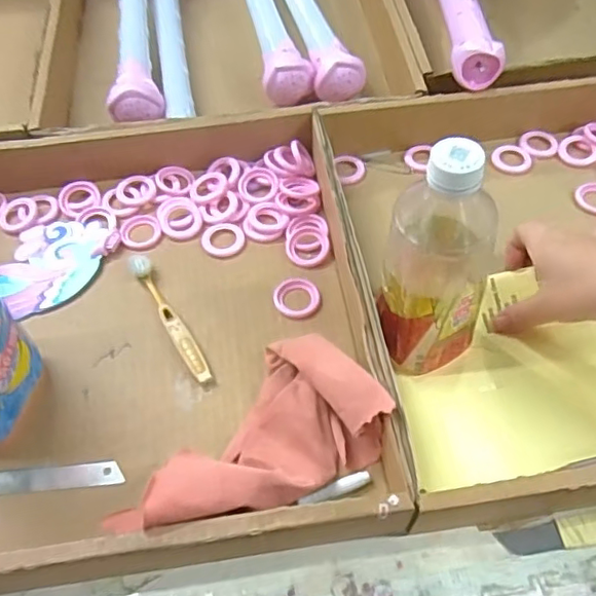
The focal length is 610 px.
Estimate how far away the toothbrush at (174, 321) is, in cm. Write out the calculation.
Edges: (134, 255), (208, 384)
True size across the line of sight ≈ 12.1 cm
Apparent size = √((208 − 134)² + (384 − 255)²) = 149 px
Distance from the camera = focal length × true size / apparent size = 610 × 12.1 / 149 = 49.5 cm
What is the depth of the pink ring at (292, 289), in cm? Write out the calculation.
Edges: (272, 298), (321, 298)
True size across the line of sight ≈ 4.0 cm
Apparent size = 321 − 272 = 49 px
Distance from the camera = focal length × true size / apparent size = 610 × 4.0 / 49 = 49.8 cm
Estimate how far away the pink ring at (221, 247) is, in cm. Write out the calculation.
Edges: (200, 240), (246, 240)
True size across the line of sight ≈ 4.0 cm
Apparent size = 246 − 200 = 46 px
Distance from the camera = focal length × true size / apparent size = 610 × 4.0 / 46 = 53.0 cm
